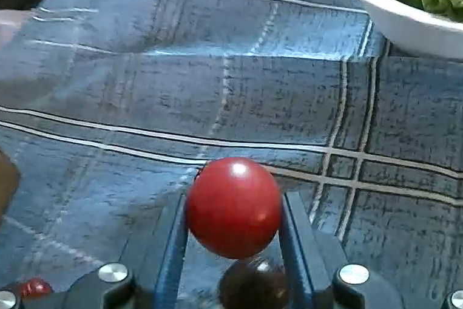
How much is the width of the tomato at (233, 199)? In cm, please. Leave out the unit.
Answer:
2.9
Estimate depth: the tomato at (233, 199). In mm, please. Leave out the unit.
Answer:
106
